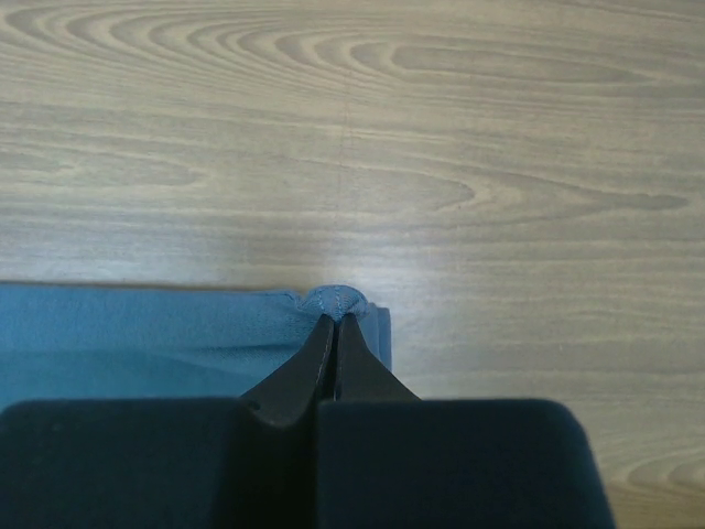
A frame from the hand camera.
Find the depth of the spot at [354, 184]. Give it in centimeters. Leave out the unit. Answer: 24.0
What's the depth of the spot at [73, 157] in this frame in centimeters? Leave out the unit. Answer: 22.3
How far apart are the spot at [73, 157] and the spot at [350, 416] in real space, point to point in centimeters? Leave out the unit. Answer: 24.8
What is the distance between the camera and the spot at [350, 416] in centimeters? Leave out the unit. Answer: 3.4
